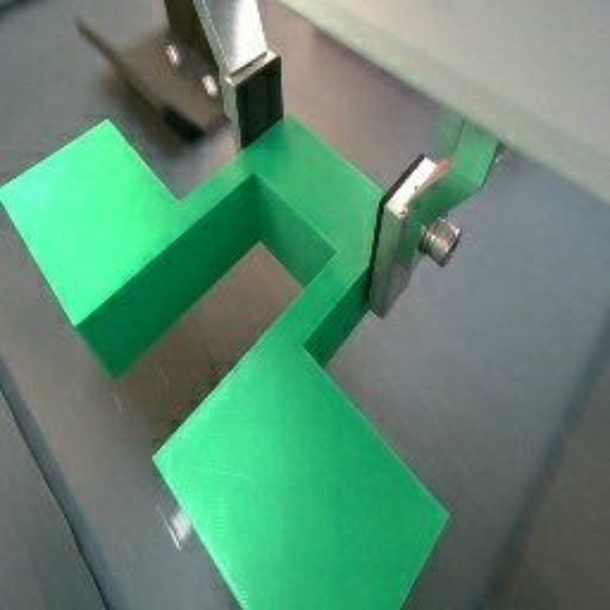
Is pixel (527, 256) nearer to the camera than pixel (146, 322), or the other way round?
pixel (146, 322)
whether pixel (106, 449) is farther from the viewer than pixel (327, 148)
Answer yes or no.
yes
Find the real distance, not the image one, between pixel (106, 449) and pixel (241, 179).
13 cm
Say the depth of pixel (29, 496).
17 cm
